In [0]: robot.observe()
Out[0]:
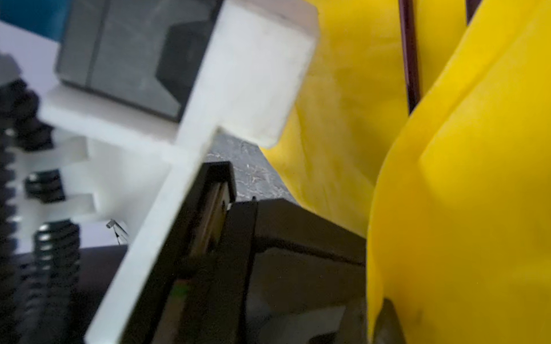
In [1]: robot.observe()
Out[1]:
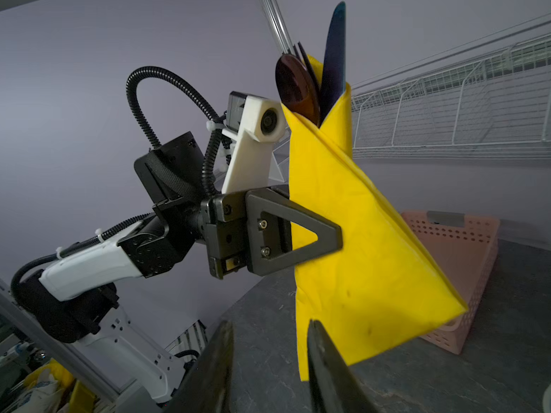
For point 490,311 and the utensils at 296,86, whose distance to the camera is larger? Point 490,311.
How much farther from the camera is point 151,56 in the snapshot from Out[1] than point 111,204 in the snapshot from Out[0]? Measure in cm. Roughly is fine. 53 cm.
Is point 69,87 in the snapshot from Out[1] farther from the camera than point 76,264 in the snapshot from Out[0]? Yes.
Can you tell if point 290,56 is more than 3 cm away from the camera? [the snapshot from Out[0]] Yes.
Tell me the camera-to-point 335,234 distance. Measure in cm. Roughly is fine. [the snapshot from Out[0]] Around 13 cm.
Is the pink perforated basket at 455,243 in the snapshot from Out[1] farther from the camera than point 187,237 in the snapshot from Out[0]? Yes.
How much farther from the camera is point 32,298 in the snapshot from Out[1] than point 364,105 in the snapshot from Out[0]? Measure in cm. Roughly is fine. 19 cm.
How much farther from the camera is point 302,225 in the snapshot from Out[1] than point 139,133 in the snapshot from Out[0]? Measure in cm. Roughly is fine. 8 cm.
